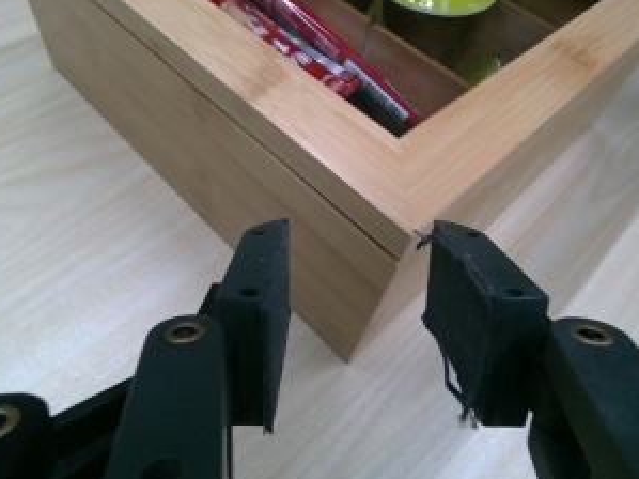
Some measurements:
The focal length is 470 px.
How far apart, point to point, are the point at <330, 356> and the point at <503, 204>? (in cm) about 10.6 centimetres
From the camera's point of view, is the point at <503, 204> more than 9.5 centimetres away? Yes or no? yes
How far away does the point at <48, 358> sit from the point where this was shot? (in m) about 0.169 metres
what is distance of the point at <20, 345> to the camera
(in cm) about 17.1 centimetres
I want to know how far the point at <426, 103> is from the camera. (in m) about 0.178 metres
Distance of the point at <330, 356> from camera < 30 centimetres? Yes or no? yes
